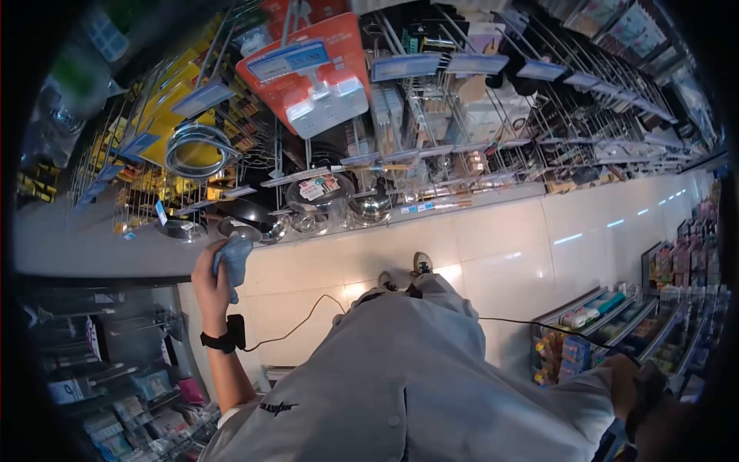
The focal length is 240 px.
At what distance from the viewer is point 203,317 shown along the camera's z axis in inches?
12.18

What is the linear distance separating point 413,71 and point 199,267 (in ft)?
1.402

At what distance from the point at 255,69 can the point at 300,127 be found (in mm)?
173

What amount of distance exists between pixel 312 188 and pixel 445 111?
23.46 inches

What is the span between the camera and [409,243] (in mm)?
1608

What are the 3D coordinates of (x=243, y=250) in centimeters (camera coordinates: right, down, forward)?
(-25.2, 3.9, 40.1)

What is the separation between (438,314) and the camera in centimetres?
45.1

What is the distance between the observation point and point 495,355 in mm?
1589

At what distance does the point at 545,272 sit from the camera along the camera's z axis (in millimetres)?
1657

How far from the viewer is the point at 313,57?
7.35 inches

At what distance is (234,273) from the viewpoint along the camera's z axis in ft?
1.283

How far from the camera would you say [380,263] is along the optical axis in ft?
5.405

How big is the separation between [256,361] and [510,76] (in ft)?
8.547

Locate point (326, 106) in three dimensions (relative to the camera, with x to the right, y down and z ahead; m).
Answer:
(-0.075, -0.192, 0.326)

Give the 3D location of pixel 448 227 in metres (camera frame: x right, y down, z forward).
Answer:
(0.509, -0.021, 1.604)

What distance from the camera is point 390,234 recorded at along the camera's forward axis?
1.625 m

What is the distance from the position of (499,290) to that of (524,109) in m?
1.470
